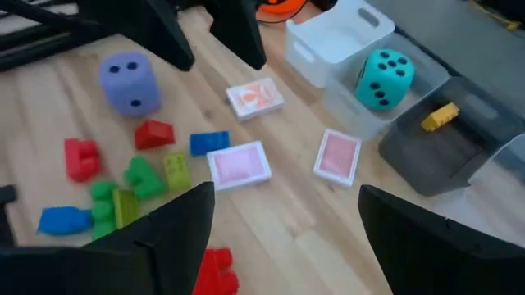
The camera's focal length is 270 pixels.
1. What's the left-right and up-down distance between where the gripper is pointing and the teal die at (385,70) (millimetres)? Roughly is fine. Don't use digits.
two hundred four millimetres right, twenty-one millimetres up
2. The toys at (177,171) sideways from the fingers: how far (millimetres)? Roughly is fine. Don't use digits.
one hundred forty-two millimetres left
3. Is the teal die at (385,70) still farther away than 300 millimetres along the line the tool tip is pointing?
yes
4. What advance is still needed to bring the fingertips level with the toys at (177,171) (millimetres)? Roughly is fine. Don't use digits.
two hundred seventy-nine millimetres
